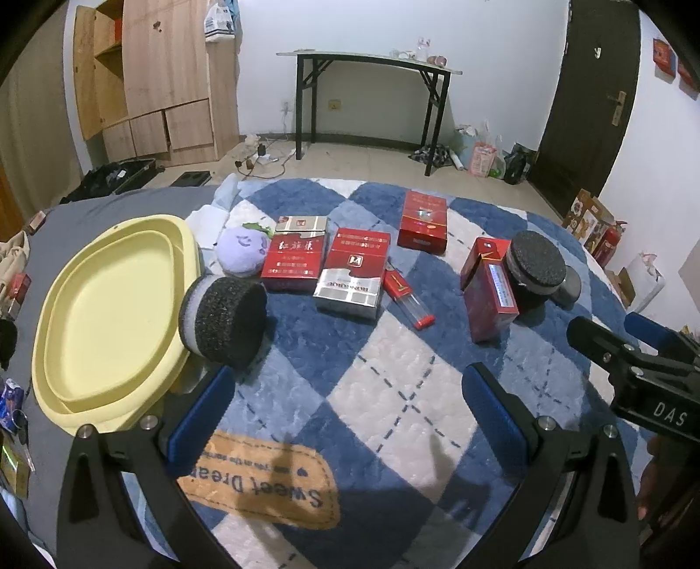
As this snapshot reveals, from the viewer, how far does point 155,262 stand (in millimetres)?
257

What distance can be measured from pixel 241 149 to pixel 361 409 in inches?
74.19

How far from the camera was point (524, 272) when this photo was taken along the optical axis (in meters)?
0.190

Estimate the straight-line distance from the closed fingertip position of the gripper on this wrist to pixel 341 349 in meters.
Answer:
0.085

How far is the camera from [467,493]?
137 millimetres

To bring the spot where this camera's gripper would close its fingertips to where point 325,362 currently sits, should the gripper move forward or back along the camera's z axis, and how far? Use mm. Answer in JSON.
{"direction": "forward", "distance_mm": 75}

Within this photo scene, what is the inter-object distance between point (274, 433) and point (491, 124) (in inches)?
84.48

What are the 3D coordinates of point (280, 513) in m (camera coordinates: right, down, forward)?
(-0.043, 0.151, 0.128)

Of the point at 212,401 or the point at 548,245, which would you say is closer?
the point at 212,401

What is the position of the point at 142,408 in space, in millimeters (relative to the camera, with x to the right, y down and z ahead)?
(-150, 89, 141)

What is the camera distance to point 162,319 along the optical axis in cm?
21.7

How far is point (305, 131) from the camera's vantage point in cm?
165.8

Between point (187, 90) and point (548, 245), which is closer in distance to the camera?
point (548, 245)

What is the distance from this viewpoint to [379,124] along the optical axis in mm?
1619

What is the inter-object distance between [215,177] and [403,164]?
44.79 inches

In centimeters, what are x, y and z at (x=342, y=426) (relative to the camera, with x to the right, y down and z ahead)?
(-0.2, 10.0, 17.4)

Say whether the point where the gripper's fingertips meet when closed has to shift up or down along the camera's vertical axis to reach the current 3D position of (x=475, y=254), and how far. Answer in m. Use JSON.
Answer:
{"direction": "up", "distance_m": 0.065}

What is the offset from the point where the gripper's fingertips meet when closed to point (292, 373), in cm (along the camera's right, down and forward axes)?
(-4.1, 3.2, 6.8)

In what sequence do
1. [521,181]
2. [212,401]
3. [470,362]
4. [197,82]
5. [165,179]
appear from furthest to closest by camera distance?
[521,181] → [165,179] → [197,82] → [470,362] → [212,401]

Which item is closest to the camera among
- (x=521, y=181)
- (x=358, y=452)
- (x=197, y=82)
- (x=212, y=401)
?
(x=212, y=401)

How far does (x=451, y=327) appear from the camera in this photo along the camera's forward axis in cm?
22.6

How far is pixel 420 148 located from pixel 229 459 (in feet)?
6.544

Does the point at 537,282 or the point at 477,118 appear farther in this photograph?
the point at 477,118

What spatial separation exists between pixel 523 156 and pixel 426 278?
1.980m

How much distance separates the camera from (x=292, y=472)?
0.150 meters

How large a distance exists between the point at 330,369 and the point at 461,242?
0.211 meters

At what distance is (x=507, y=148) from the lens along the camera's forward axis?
158.5 centimetres
